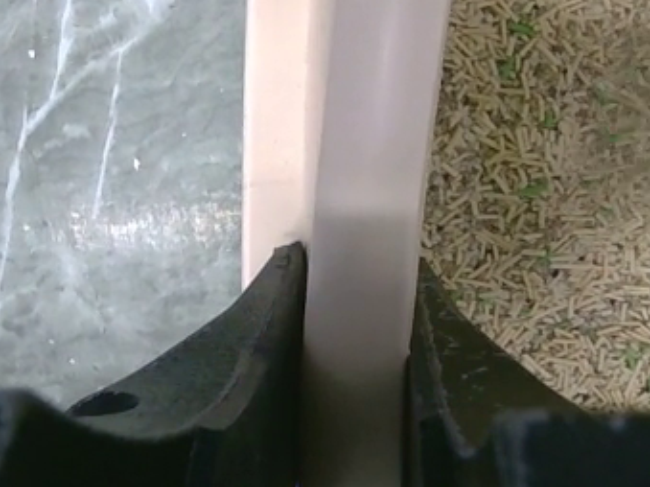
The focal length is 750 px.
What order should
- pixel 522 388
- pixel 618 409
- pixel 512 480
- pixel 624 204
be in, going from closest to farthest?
1. pixel 512 480
2. pixel 522 388
3. pixel 624 204
4. pixel 618 409

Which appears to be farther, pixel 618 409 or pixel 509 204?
pixel 618 409

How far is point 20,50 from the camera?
25.8 centimetres

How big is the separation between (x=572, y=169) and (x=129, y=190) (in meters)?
0.15

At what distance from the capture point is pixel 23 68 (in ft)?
0.85

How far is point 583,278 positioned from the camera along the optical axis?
255 mm

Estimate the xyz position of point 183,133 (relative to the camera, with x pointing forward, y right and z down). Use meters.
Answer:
(0.262, -0.049, -0.038)

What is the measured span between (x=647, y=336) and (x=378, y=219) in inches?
7.83

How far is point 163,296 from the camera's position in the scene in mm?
282

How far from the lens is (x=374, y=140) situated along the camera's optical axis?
3.59 inches

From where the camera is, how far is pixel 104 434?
35 millimetres

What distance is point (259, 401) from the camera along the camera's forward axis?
79 millimetres

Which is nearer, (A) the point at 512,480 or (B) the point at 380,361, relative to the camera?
(A) the point at 512,480

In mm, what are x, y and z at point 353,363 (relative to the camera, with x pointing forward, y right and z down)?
(91, 4, 14)

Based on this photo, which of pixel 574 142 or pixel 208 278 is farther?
pixel 208 278

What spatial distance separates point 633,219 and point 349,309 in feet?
0.58

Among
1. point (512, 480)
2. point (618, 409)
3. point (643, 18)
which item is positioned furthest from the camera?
point (618, 409)

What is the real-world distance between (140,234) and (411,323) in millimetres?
189

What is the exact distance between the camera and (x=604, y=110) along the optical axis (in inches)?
9.12

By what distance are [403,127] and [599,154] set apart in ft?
0.55

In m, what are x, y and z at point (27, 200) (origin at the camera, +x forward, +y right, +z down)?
(0.275, -0.105, -0.016)

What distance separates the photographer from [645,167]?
0.779ft

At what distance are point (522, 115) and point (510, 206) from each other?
1.22 inches
